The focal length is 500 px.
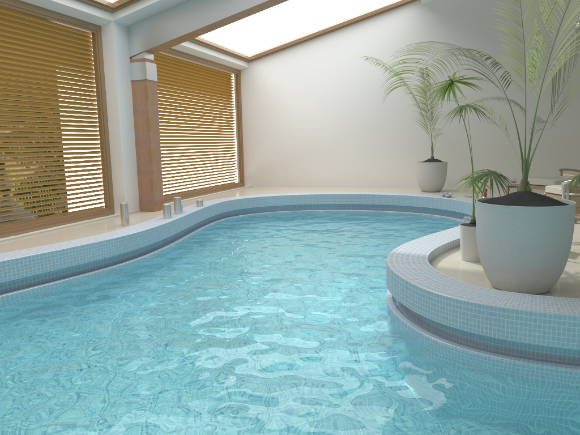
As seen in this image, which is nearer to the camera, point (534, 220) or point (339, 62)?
point (534, 220)

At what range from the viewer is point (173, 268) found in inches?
222

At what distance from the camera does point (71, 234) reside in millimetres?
6471

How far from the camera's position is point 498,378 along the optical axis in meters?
2.87

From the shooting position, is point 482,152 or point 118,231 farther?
point 482,152

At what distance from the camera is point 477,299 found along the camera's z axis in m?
3.22

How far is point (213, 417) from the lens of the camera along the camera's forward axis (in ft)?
8.29

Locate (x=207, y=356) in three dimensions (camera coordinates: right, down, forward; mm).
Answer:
(-538, 901, 3255)

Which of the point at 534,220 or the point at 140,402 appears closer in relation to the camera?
the point at 140,402

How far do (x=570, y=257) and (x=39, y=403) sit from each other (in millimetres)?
4408

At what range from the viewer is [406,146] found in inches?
468

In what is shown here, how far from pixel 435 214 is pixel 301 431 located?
7.46m

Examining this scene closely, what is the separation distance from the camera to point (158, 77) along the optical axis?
32.4ft

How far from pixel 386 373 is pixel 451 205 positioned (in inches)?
250

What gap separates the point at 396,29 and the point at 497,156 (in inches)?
146

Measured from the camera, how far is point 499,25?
10.9 meters

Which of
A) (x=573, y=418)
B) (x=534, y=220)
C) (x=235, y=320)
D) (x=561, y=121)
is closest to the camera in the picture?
(x=573, y=418)

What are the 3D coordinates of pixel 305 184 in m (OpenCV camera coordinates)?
(0.40, -0.85, 12.83)

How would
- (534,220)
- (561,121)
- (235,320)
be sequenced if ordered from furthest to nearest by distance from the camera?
(561,121)
(235,320)
(534,220)

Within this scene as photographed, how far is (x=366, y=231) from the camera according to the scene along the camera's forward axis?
7655 millimetres

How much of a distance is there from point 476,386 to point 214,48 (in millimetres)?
9763

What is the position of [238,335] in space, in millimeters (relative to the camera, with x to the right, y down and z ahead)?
(-372, 847, 3602)

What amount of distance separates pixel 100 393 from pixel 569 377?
8.69ft
